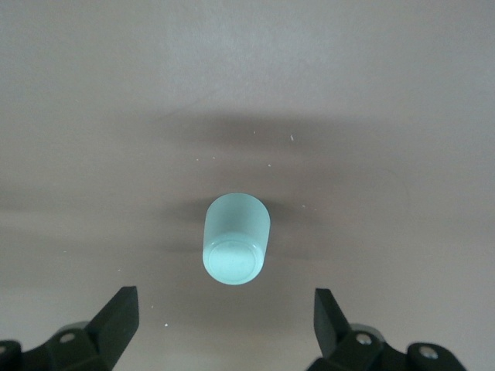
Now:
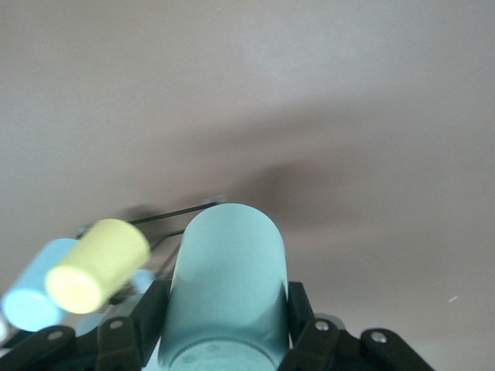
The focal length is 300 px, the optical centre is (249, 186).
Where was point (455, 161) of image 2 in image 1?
[171, 190]
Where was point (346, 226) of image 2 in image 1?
[59, 228]
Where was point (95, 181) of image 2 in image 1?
out of view
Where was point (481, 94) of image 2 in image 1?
[198, 129]
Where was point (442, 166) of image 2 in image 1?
[159, 192]
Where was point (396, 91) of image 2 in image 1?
[115, 98]
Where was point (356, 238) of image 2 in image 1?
[70, 244]
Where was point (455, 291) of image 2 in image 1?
[167, 320]
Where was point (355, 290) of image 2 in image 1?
[68, 297]
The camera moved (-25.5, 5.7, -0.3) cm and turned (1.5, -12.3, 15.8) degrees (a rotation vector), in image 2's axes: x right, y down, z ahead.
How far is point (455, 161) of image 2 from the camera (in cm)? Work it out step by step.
In image 1: (171, 190)
Lens distortion: small
With the camera's turn undone = (171, 190) rotated by (-1.5, 12.3, -15.8) degrees = (241, 209)
Shift in x = 241 − 455 = -214 px
Pixels from centre = 241 − 249 = -8 px
Depth = (focal length × move right − pixels from centre × move ahead) / shift = (300 × (-25.5) − (-8) × (-0.3)) / (-214) = (-7650 − 2.4) / (-214) = -7652.4 / (-214) = 35.8 cm
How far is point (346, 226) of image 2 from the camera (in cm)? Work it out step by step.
In image 1: (59, 228)
Lens distortion: small
With the camera's turn undone = (59, 228) rotated by (-1.5, 12.3, -15.8) degrees = (155, 269)
Shift in x = 155 − 346 = -191 px
Pixels from centre = 155 − 249 = -94 px
Depth = (focal length × move right − pixels from centre × move ahead) / shift = (300 × (-25.5) − (-94) × (-0.3)) / (-191) = (-7650 − 28.2) / (-191) = -7678.2 / (-191) = 40.2 cm
